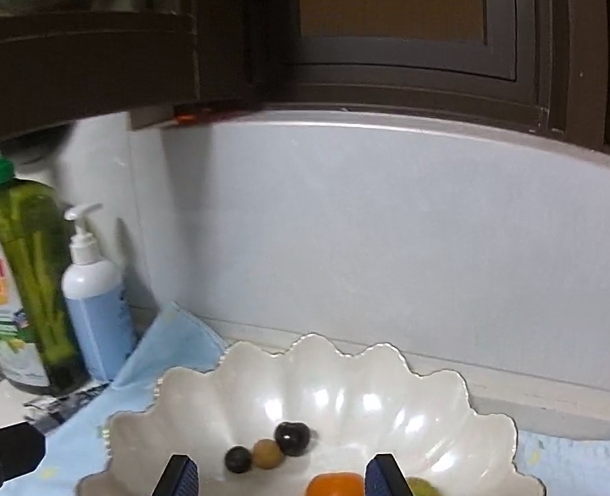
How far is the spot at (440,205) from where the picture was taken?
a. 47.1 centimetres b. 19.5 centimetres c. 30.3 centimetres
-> c. 30.3 centimetres
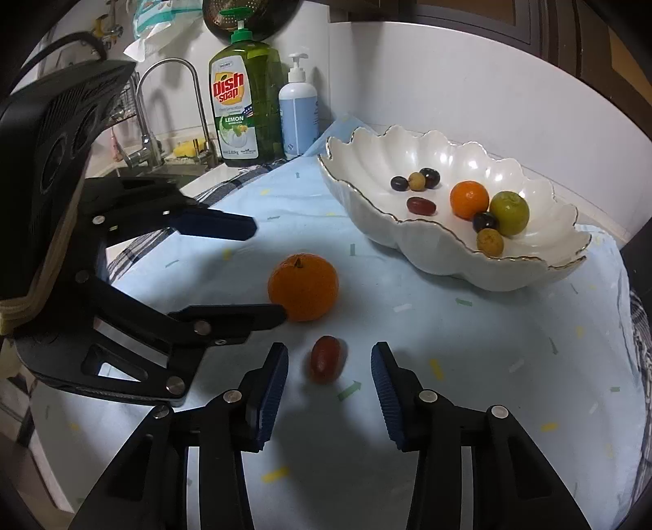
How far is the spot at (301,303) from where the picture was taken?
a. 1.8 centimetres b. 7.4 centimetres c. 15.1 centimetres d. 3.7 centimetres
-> c. 15.1 centimetres
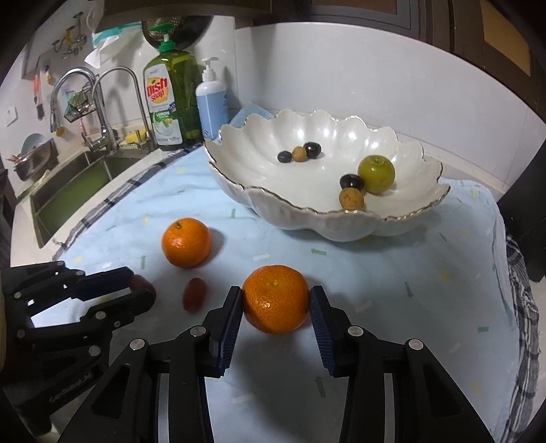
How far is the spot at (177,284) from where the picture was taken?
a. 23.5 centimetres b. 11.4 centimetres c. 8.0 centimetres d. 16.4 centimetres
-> d. 16.4 centimetres
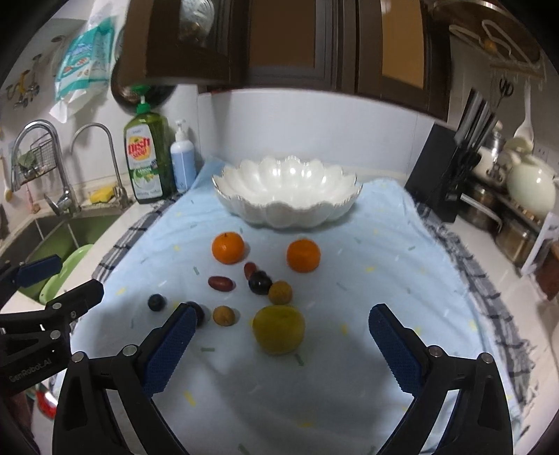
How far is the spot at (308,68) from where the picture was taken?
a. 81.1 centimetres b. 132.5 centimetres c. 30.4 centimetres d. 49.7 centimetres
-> d. 49.7 centimetres
